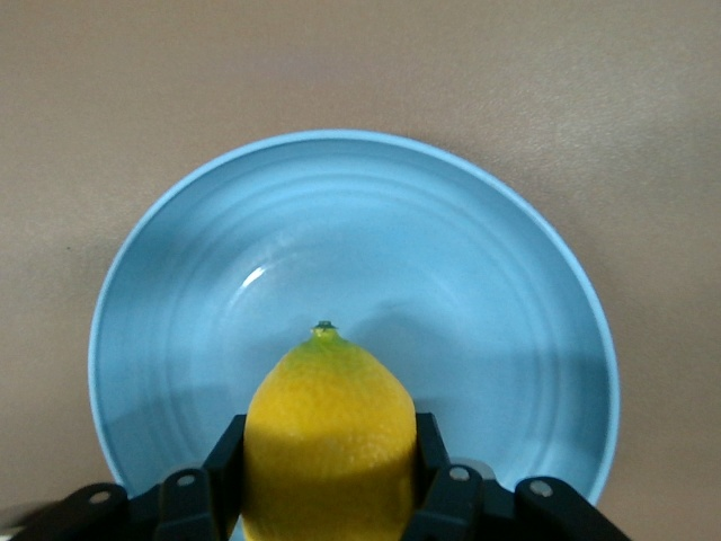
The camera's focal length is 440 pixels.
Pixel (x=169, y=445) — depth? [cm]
18.6 cm
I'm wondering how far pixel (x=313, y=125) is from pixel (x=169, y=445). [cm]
14.8 cm
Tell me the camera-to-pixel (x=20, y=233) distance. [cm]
19.8 cm
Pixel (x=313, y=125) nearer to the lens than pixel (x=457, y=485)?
no
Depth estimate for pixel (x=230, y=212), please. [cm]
16.7 cm
